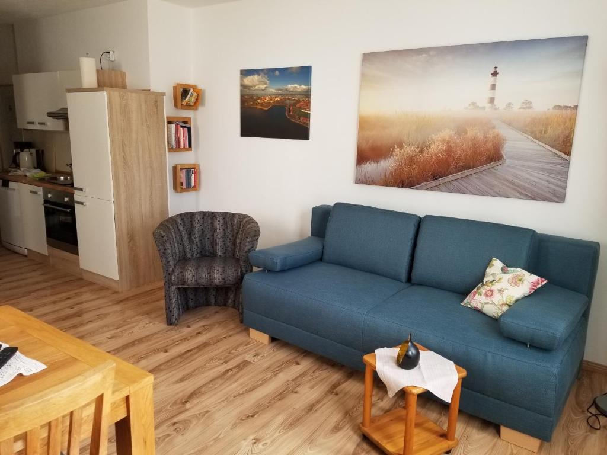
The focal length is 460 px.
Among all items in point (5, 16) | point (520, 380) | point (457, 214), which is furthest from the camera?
point (5, 16)

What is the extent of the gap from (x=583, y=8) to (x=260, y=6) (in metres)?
2.43

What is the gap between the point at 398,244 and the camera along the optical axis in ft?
10.0

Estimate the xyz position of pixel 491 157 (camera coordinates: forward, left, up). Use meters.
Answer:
(2.97, -1.21, 0.45)

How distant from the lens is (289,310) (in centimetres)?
289

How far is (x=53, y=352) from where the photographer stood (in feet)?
4.75

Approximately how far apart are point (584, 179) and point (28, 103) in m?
5.19

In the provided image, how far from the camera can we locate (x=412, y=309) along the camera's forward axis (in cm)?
255

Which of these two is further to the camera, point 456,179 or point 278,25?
point 278,25

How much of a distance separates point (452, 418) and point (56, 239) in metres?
4.01

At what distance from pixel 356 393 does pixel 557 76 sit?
2.17 metres

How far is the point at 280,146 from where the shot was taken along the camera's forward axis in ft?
13.1

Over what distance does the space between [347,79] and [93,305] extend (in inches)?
107

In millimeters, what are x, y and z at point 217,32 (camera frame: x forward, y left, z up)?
(4234, 791, 1785)

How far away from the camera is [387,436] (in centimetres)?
217

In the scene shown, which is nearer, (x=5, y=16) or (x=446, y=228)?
(x=446, y=228)

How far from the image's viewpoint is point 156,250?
13.8ft

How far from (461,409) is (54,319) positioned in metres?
2.92

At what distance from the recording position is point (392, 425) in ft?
7.39

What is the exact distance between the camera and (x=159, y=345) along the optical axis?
311 centimetres

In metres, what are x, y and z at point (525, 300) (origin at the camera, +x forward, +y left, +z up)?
(2.37, -1.14, -0.37)

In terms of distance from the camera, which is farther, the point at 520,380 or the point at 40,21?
the point at 40,21

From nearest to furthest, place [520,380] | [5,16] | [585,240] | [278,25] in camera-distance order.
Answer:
[520,380], [585,240], [278,25], [5,16]
